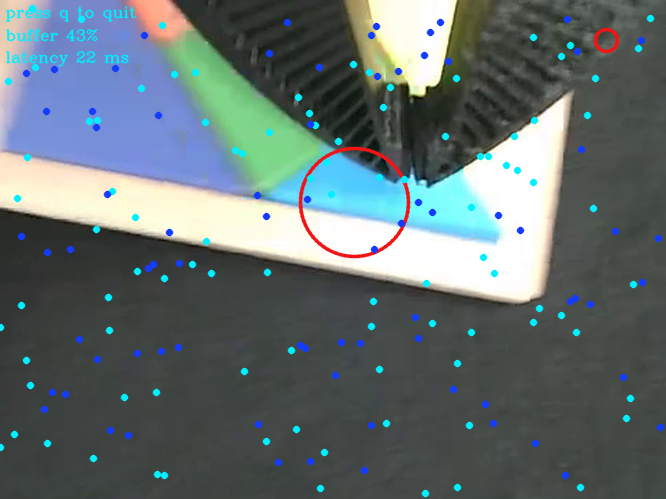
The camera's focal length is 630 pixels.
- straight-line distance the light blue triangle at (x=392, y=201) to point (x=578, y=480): 3.0 inches
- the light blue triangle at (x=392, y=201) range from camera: 5.5 inches
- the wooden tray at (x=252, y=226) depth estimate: 5.4 inches
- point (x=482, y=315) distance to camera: 5.6 inches
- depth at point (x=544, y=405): 5.6 inches
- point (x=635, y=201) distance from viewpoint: 5.9 inches
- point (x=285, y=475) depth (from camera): 5.4 inches
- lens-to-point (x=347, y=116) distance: 4.5 inches
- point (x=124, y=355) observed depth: 5.4 inches
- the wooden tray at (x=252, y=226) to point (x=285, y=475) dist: 2.1 inches
